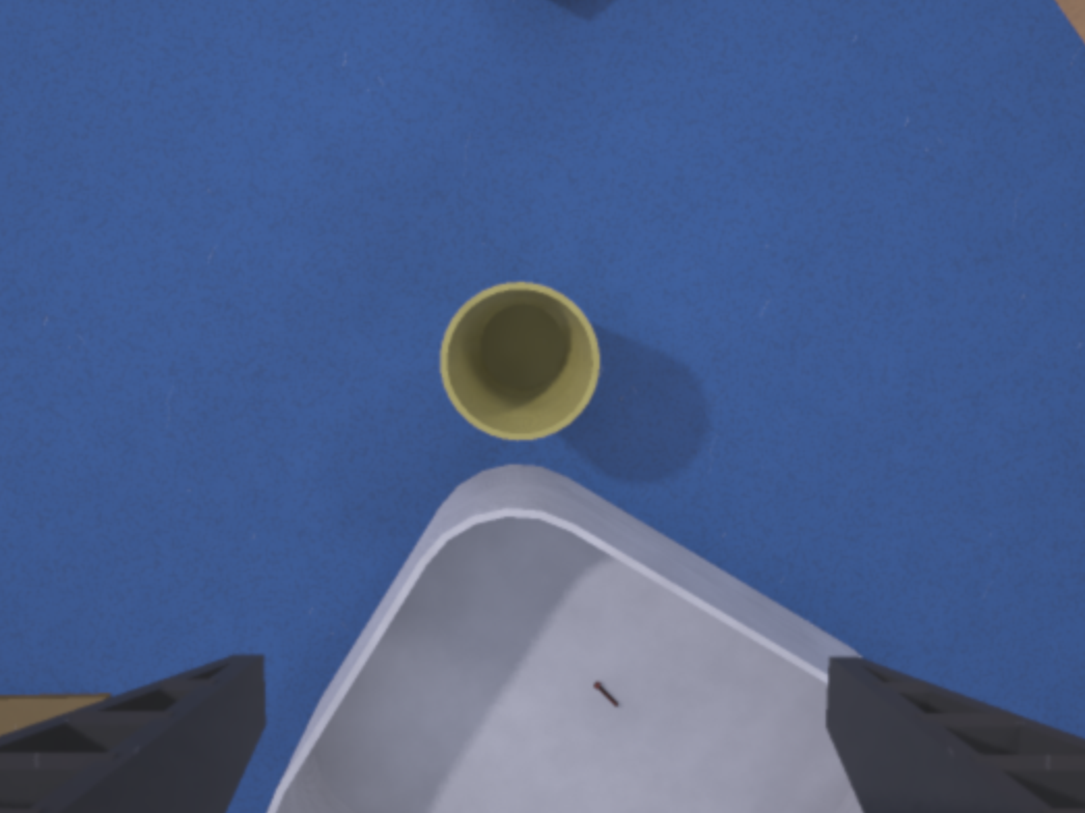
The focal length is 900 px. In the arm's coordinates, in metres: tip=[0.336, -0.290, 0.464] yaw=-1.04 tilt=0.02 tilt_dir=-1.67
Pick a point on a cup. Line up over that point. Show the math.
Cup: pixel (519, 361)
Where the gripper would land: (538, 371)
Gap right in the picture ~ -0.010 m
Gap up in the picture ~ 0.005 m
Picture right, in the arm's axes = (cos(yaw), sin(yaw)) = (cos(-1.04), sin(-1.04)) = (0.506, -0.862)
Picture up, in the arm's axes = (-sin(yaw), cos(yaw)) = (0.862, 0.506)
Move = gap right * picture right + gap up * picture up = -0.010 * (0.506, -0.862) + 0.005 * (0.862, 0.506) = (-0.001, 0.011) m
New position = tip + move = (0.336, -0.290) + (-0.001, 0.011) = (0.335, -0.279) m
Distance to move = sqrt((-0.001)**2 + 0.011**2) = 0.011 m
Already lined up (within 0.02 m)? 0.011 < 0.02, so yes
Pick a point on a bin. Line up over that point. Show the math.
Bin: pixel (530, 714)
Where the gripper would land: (538, 371)
Gap right in the picture ~ -0.004 m
Gap up in the picture ~ -0.202 m
Picture right, in the arm's axes = (cos(yaw), sin(yaw)) = (cos(-1.04), sin(-1.04)) = (0.506, -0.862)
Picture up, in the arm's axes = (-sin(yaw), cos(yaw)) = (0.862, 0.506)
Move = gap right * picture right + gap up * picture up = -0.004 * (0.506, -0.862) + (-0.202) * (0.862, 0.506) = (-0.176, -0.099) m
New position = tip + move = (0.336, -0.290) + (-0.176, -0.099) = (0.160, -0.389) m
Distance to move = sqrt((-0.176)**2 + (-0.099)**2) = 0.202 m
Already lined up (within 0.02 m)? 0.202 >= 0.02, so no
